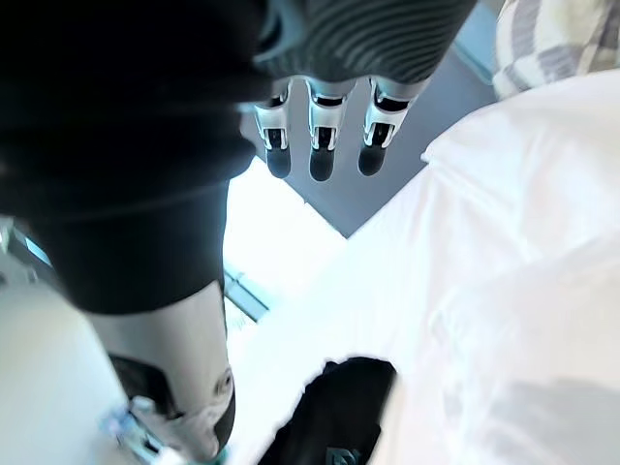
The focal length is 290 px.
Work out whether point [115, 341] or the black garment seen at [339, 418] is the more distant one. the black garment seen at [339, 418]
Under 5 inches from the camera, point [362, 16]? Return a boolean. true
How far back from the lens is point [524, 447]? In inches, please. 7 inches
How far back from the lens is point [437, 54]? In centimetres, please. 7 centimetres
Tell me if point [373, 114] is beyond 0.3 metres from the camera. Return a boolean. false
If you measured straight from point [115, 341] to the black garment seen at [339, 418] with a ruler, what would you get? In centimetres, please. 15 centimetres
